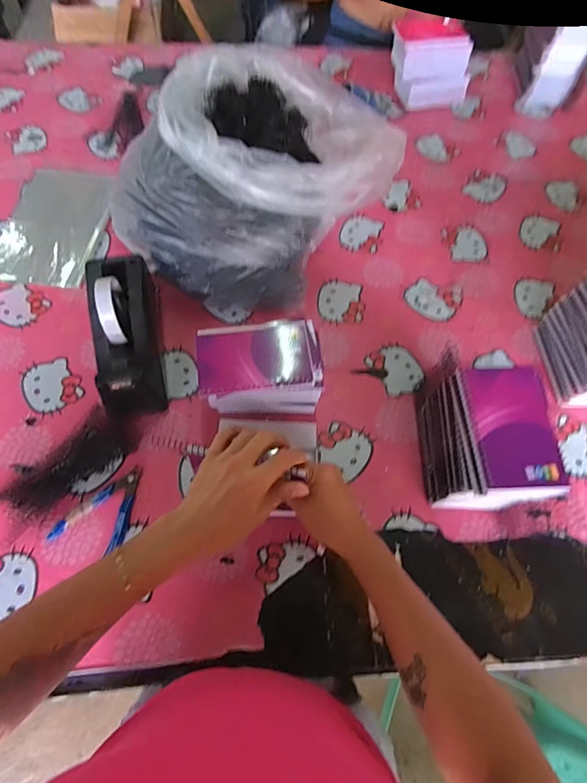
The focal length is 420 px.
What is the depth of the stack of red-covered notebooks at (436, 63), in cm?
88.1
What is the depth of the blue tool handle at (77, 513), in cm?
50.6
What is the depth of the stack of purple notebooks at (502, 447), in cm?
48.5
